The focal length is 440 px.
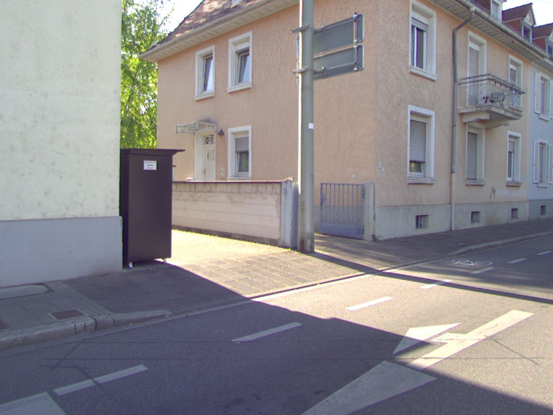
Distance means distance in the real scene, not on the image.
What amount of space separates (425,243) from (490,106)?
6.41 meters

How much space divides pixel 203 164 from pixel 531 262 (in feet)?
40.2

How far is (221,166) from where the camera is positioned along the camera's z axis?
56.3ft

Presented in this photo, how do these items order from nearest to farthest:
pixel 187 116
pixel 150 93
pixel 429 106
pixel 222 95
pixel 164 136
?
pixel 429 106 → pixel 222 95 → pixel 187 116 → pixel 164 136 → pixel 150 93

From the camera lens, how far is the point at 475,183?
1715 cm

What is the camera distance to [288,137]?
48.1 ft

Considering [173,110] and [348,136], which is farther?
[173,110]

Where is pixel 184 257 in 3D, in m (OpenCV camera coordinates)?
(-1.75, 0.91, 8.24)

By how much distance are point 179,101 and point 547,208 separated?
19.0m

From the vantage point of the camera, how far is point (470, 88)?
16483 mm

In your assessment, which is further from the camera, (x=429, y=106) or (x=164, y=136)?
(x=164, y=136)

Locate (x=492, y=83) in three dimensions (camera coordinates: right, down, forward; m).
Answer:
(8.30, -4.66, 17.93)

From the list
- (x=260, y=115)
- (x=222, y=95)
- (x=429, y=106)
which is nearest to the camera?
(x=429, y=106)

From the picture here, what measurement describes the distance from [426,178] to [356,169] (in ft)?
8.95

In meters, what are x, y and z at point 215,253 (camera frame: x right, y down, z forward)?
(-1.25, 0.89, 8.94)

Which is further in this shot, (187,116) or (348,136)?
(187,116)

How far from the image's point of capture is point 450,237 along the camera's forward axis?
13.3m

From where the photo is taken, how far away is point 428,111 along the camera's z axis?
568 inches

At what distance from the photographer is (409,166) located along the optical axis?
13664 millimetres

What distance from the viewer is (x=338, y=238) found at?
39.2ft

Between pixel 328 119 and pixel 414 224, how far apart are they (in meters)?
4.02

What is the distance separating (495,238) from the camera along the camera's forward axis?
13432 millimetres

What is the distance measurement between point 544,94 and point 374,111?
15594 mm
